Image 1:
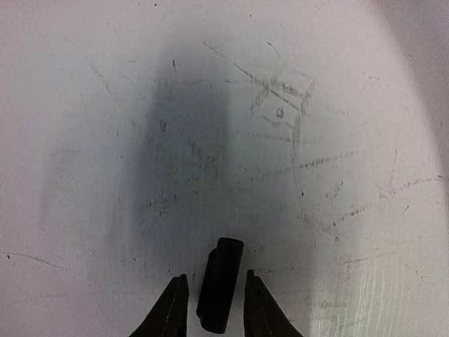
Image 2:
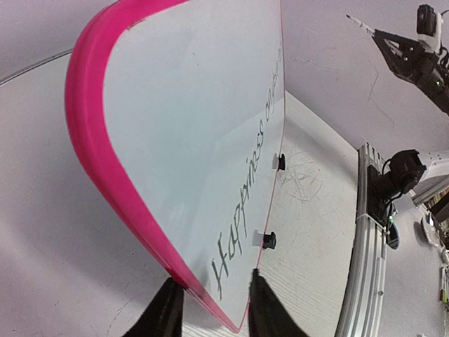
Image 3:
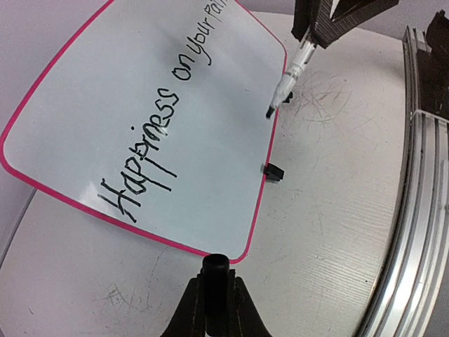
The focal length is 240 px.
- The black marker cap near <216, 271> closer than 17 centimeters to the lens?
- Yes
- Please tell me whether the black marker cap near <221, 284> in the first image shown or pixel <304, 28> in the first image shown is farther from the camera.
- Pixel <304, 28> in the first image shown
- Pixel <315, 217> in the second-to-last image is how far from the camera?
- 41.1 centimeters
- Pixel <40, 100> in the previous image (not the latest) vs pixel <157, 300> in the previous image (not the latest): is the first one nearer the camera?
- No
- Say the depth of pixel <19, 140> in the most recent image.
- 15.5 centimeters
